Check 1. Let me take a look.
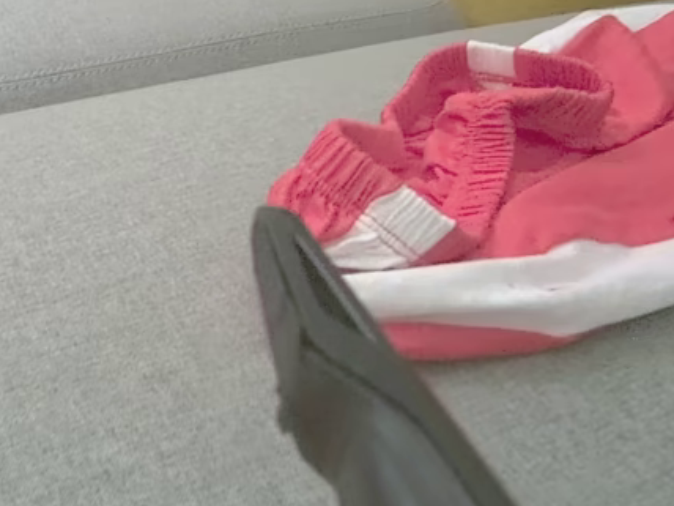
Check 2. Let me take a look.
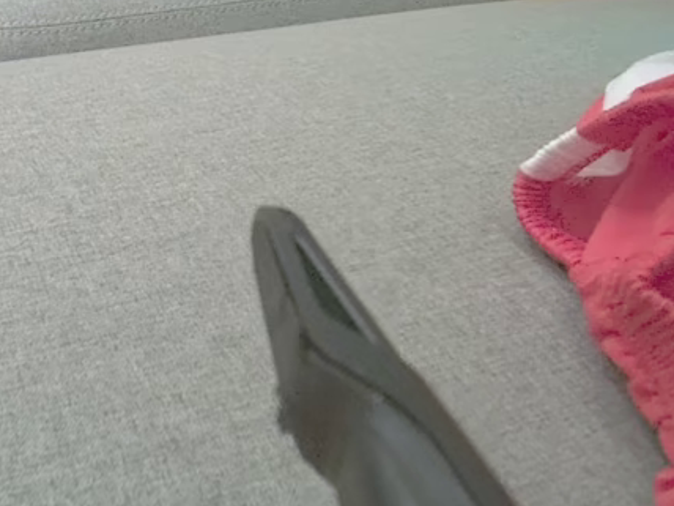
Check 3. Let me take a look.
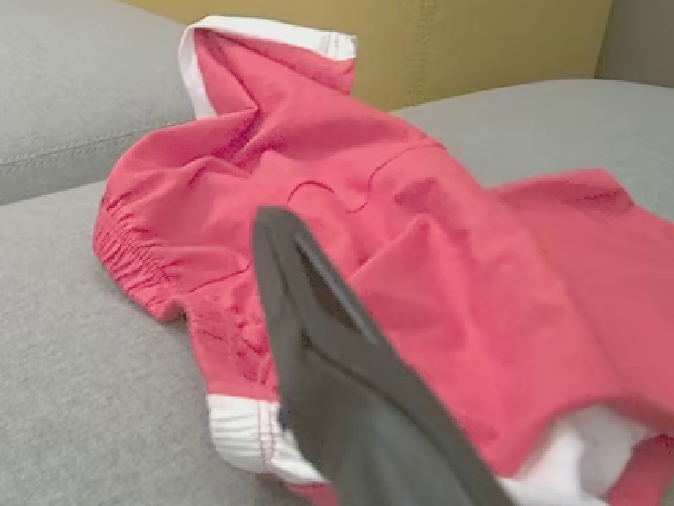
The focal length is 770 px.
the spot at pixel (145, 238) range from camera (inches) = 12.0
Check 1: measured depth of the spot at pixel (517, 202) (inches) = 11.1
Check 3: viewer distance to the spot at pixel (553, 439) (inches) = 9.4
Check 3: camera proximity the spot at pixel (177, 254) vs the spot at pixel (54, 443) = spot at pixel (54, 443)
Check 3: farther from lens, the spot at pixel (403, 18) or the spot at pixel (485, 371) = spot at pixel (403, 18)
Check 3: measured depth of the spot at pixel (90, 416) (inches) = 9.5
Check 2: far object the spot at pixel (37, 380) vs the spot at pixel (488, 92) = spot at pixel (488, 92)
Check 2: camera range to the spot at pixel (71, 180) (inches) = 9.9
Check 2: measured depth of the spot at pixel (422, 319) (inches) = 9.0
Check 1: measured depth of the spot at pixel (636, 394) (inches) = 9.8
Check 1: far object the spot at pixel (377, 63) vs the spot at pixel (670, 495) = spot at pixel (377, 63)
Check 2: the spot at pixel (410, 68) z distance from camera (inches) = 14.5
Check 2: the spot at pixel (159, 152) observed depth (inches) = 10.8
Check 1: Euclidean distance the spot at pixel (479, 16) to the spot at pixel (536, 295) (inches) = 23.8
